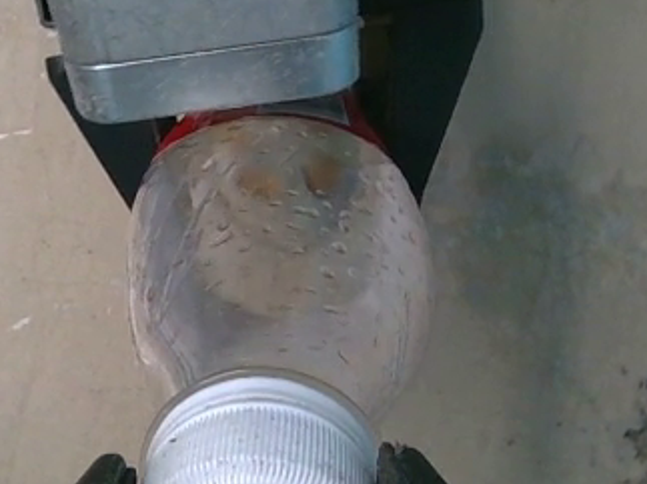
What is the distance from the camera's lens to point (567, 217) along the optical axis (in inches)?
15.04

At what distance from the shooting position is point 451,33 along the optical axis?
166mm

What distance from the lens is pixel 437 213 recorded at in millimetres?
367

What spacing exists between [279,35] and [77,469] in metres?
0.268

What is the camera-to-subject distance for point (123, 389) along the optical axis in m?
0.330

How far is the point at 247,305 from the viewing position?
0.122 metres

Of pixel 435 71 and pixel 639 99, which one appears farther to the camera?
pixel 639 99

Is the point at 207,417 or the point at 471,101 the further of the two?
the point at 471,101

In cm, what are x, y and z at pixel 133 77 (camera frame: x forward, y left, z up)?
(10.5, 2.6, 2.3)

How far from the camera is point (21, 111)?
328 millimetres

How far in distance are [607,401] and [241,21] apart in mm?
328

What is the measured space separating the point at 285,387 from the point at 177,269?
0.044 meters

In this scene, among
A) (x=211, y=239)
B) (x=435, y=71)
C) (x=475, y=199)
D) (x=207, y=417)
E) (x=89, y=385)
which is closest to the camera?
(x=207, y=417)

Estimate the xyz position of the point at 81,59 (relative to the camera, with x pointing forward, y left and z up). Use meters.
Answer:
(0.103, 0.033, 0.025)

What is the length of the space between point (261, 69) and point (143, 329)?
0.169 ft

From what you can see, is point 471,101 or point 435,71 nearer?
point 435,71

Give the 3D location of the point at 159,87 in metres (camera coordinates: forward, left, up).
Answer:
(0.106, 0.023, 0.021)

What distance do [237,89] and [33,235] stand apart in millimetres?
246

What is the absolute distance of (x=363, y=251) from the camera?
5.29 inches

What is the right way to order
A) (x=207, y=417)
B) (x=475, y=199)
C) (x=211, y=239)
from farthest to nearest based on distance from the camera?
(x=475, y=199)
(x=211, y=239)
(x=207, y=417)

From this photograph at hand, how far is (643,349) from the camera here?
1.266 feet

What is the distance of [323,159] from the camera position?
0.142 meters

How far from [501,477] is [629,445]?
65 mm
